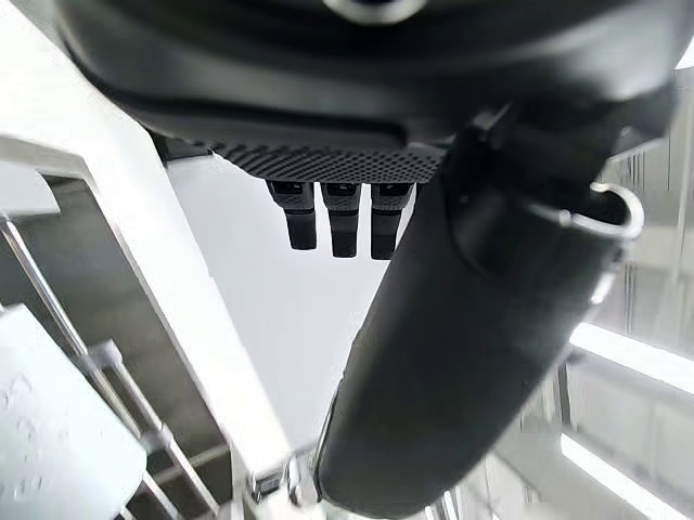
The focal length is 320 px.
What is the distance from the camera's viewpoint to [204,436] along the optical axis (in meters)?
0.411

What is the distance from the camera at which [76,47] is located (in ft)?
0.138

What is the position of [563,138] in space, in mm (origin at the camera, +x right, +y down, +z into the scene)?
(28, -19, 45)

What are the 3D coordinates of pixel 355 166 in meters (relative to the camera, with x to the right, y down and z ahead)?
(-0.002, -0.025, 0.074)

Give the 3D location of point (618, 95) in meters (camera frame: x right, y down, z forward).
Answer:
(0.034, -0.024, 0.043)

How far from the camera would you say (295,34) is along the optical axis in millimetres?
39

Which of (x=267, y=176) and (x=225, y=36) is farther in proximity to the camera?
(x=267, y=176)

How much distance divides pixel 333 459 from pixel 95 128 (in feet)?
1.845

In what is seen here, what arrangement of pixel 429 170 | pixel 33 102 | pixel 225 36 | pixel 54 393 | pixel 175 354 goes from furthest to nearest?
1. pixel 175 354
2. pixel 33 102
3. pixel 54 393
4. pixel 429 170
5. pixel 225 36

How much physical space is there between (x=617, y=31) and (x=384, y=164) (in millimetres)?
43

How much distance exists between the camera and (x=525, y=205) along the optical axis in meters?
0.044

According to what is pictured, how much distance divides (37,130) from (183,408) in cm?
31.9

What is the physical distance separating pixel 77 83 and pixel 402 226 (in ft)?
1.746

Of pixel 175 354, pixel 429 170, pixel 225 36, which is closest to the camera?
pixel 225 36

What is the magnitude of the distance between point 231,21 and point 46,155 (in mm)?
344

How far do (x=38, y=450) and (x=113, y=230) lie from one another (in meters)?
0.247

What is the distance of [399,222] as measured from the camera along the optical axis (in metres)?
0.160

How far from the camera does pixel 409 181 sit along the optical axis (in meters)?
0.081

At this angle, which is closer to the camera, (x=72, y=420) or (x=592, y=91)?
(x=592, y=91)

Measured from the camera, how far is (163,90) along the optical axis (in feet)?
0.151

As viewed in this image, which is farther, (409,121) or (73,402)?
(73,402)

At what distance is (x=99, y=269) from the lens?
0.322 meters

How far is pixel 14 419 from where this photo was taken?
0.142 metres
